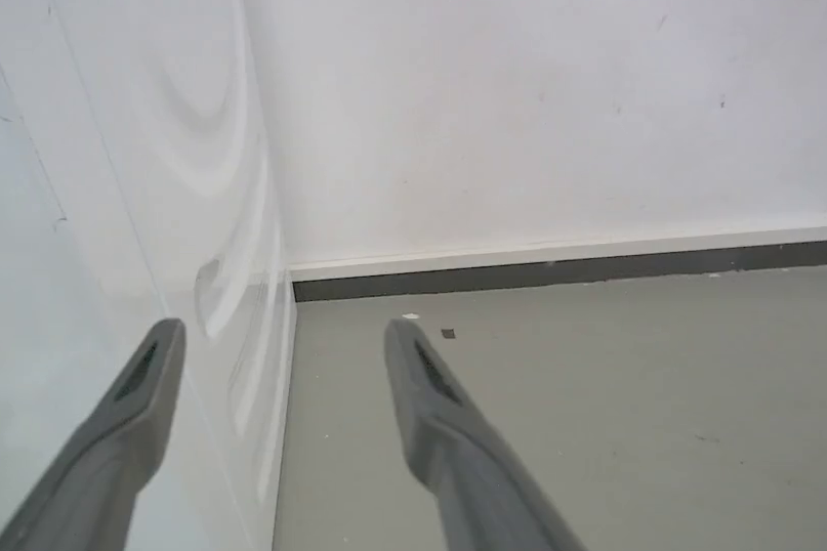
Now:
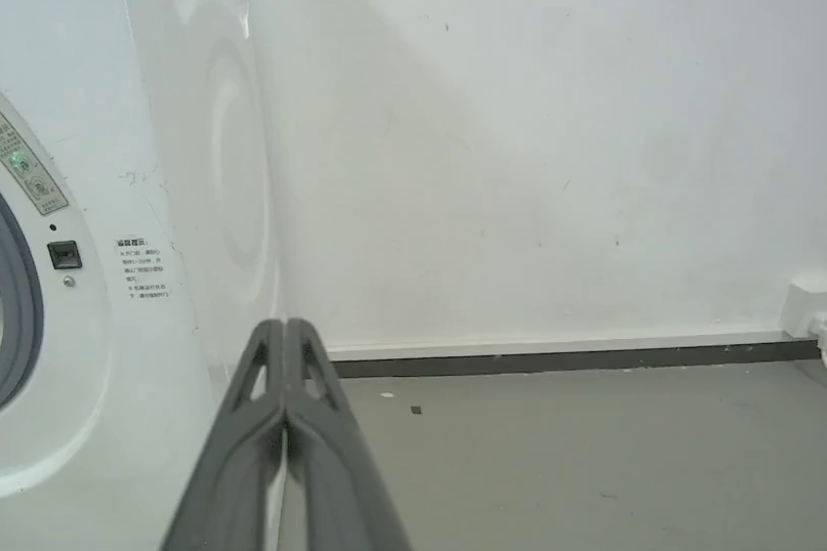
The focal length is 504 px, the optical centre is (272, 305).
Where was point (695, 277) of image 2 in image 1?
[818, 149]
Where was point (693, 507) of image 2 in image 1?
[820, 453]
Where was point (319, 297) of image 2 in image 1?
[320, 194]
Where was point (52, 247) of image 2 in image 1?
out of view
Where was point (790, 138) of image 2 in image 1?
out of view
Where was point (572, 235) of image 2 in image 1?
[663, 93]
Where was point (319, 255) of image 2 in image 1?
[319, 138]
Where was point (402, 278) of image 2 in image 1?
[430, 164]
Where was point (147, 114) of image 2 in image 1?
out of view
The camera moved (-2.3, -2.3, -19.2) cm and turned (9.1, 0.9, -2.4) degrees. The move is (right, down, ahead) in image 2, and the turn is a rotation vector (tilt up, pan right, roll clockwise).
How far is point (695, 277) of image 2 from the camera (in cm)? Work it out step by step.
Same point in image 1: (818, 149)
Lens distortion: too large to triangulate
Estimated depth ≈ 82.4 cm
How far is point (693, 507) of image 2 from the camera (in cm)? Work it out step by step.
Same point in image 1: (820, 453)
Lens distortion: too large to triangulate
Estimated depth ≈ 64.3 cm
